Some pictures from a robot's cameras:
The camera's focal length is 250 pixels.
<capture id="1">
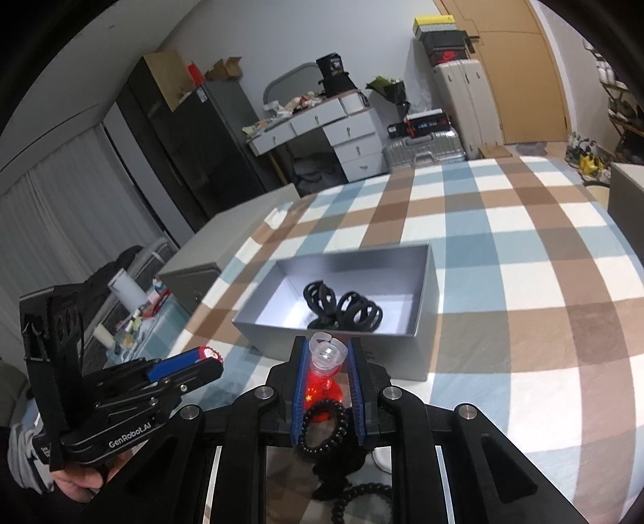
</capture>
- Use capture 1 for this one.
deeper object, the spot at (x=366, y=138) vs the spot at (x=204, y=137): spot at (x=204, y=137)
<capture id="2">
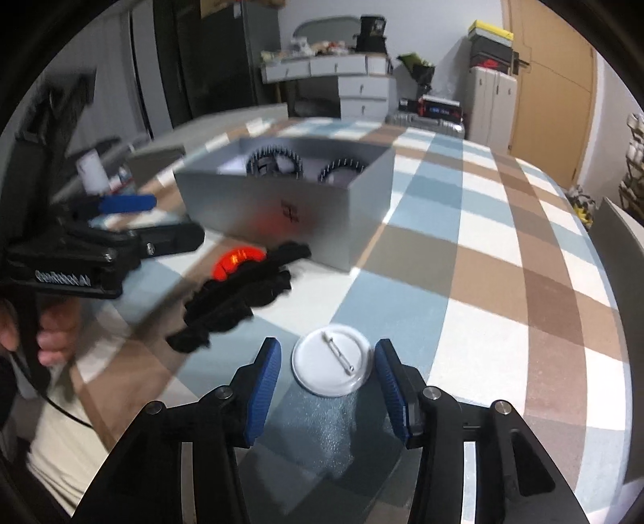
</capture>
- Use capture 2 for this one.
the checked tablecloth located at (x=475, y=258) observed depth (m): 0.17
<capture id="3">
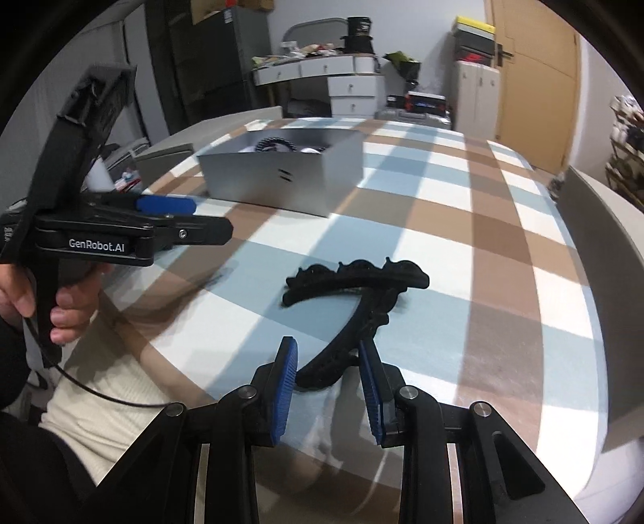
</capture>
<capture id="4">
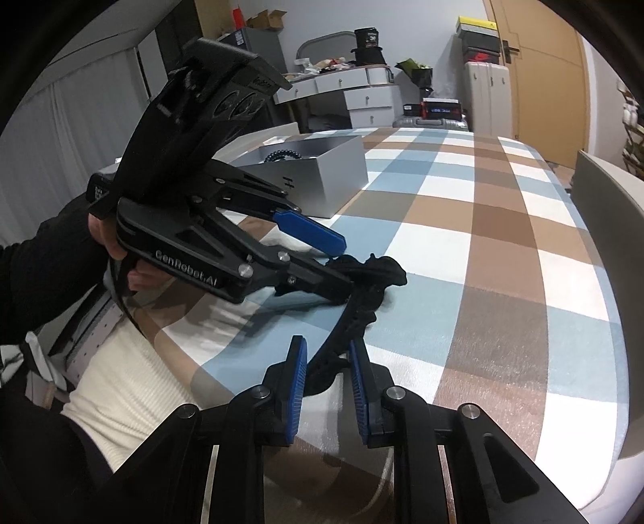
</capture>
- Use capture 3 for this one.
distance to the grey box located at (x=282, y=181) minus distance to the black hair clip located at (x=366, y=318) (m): 0.08
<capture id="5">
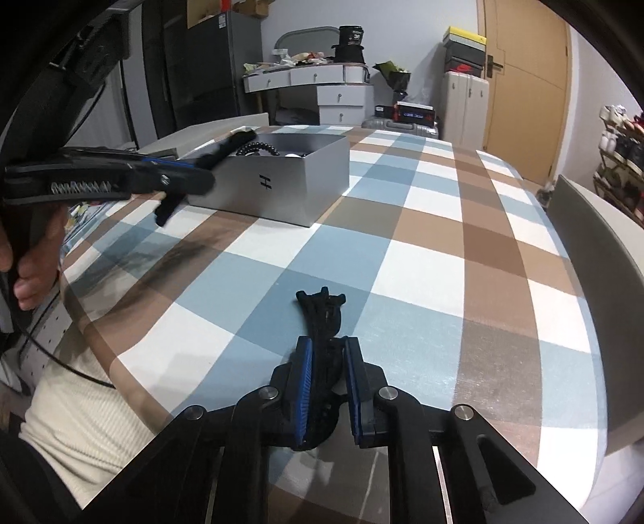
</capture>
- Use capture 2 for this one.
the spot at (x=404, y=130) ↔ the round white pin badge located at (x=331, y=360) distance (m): 0.53
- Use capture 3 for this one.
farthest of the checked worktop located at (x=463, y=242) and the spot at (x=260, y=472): checked worktop located at (x=463, y=242)
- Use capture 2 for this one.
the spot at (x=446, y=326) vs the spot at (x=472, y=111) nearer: spot at (x=446, y=326)
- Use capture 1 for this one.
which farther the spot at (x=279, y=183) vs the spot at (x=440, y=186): spot at (x=279, y=183)
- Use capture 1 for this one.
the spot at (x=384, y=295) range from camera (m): 0.26
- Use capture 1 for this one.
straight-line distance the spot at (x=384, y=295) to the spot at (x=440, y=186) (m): 0.28
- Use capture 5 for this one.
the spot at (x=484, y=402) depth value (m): 0.10
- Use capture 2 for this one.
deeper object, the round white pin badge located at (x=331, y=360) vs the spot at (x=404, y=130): spot at (x=404, y=130)
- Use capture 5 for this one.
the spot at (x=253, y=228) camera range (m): 0.22
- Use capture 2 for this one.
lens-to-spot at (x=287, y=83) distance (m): 1.66
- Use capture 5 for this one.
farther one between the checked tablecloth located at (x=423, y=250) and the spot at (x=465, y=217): spot at (x=465, y=217)
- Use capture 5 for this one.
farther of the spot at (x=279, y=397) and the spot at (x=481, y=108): spot at (x=481, y=108)
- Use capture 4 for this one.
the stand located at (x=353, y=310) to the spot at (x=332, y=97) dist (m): 2.35
